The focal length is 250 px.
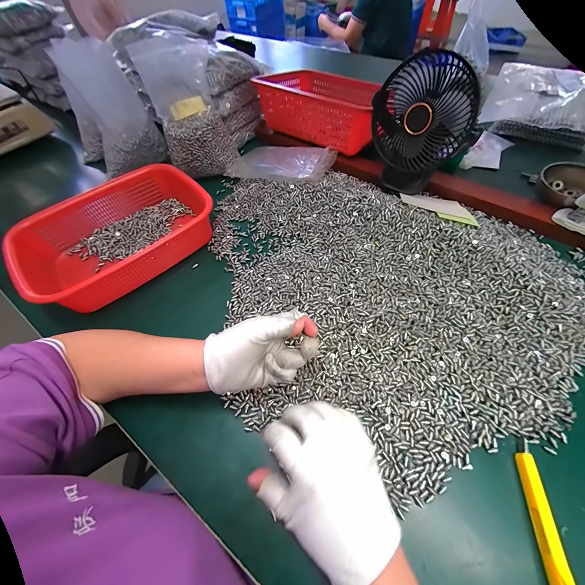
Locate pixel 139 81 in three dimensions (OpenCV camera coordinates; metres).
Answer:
(-0.383, -0.527, 0.625)

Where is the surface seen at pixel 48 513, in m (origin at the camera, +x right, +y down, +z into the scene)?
(-0.174, 0.158, 0.178)

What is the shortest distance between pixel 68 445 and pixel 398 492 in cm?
32.7

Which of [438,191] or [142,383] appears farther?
[438,191]

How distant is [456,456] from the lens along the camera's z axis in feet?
0.876

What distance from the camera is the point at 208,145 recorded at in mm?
494

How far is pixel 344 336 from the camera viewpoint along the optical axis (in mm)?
338

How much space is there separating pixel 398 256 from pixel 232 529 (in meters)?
0.403

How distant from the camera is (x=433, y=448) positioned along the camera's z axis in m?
0.272

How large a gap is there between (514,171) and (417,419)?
1.835 feet

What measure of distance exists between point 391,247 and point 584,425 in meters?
0.304

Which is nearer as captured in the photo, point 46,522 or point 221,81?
point 46,522

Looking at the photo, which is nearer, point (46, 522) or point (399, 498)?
point (46, 522)

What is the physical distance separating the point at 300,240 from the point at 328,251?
5.7 centimetres

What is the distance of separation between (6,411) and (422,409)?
15.25 inches

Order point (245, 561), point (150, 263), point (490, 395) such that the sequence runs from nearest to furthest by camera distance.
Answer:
point (245, 561) → point (490, 395) → point (150, 263)

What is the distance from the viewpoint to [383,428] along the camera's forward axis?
284mm

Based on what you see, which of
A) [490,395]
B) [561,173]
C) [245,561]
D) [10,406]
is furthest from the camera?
[561,173]

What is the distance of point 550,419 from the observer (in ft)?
0.917

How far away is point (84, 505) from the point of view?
0.197 m

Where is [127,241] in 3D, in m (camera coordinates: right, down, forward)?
(-0.296, -0.092, 0.451)

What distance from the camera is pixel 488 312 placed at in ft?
1.139

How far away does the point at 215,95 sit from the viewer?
52.1 cm
